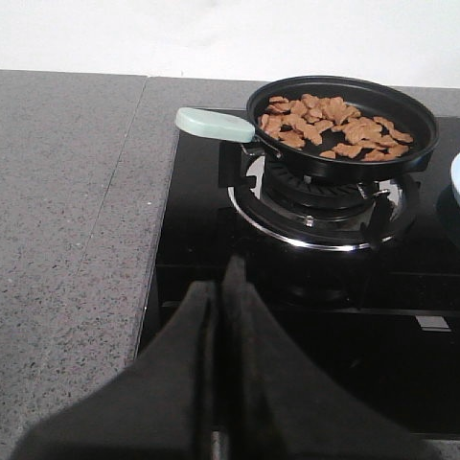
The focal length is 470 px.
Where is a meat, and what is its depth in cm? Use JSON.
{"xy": [332, 122], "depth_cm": 44.4}
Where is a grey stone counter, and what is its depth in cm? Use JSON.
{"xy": [16, 210], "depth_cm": 43.5}
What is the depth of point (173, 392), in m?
0.068
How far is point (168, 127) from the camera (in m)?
0.566
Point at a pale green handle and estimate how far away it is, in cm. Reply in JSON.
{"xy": [212, 122], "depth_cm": 32.9}
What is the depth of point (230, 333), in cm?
10.7
